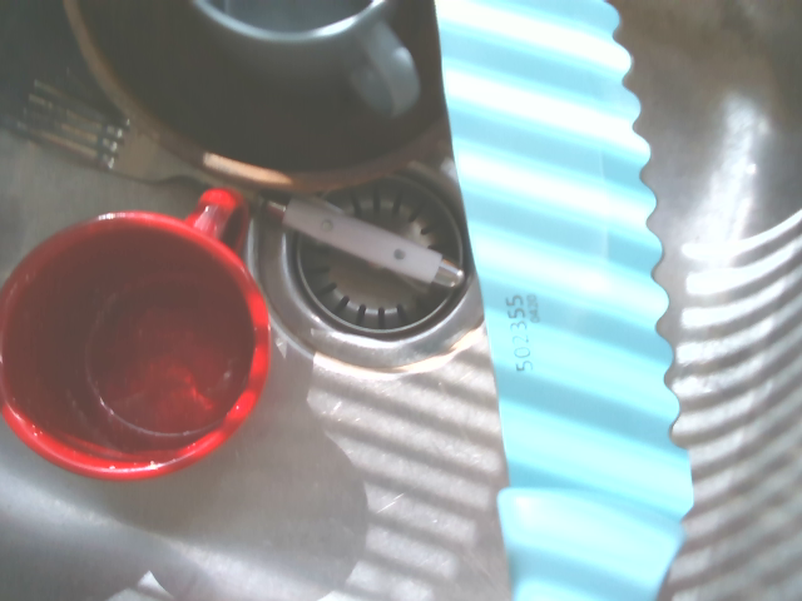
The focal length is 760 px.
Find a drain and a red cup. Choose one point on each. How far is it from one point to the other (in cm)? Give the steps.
Drain: pixel (371, 269), depth ≈ 36.5 cm
Red cup: pixel (125, 356), depth ≈ 32.6 cm
Gap across the image ≈ 11.0 cm
Depth gap = 36.5 − 32.6 = 3.9 cm
Distance = √(gap across the image² + depth gap²) = √(11.0² + 3.9²) = 11.7 cm
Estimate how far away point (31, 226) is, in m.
0.327
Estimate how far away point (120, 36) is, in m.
0.296
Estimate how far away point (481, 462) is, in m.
0.331
